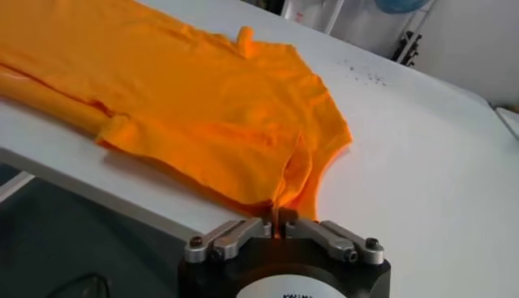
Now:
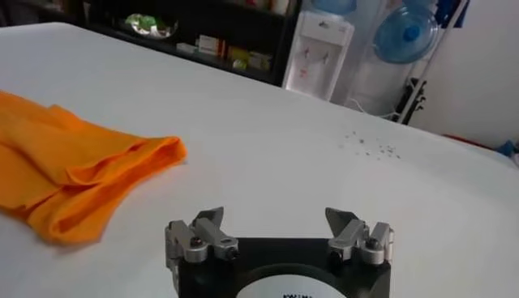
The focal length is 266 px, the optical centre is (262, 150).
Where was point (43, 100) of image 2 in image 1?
out of view
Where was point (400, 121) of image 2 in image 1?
hidden
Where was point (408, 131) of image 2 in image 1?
[396, 67]
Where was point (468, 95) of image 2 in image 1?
[459, 54]
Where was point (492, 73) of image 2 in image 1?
[487, 31]
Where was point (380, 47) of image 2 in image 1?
out of view
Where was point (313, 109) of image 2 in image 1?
[308, 37]
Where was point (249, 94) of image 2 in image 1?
[246, 16]
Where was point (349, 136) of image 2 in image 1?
[340, 63]
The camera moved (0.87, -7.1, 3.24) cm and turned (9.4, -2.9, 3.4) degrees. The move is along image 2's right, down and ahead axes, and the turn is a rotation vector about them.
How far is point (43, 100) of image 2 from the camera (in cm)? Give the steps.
Match in image 1: out of view, so can't triangulate
Estimated depth ≈ 41.8 cm
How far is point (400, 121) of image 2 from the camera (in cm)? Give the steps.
Match in image 1: hidden, so can't triangulate
Estimated depth ≈ 158.2 cm
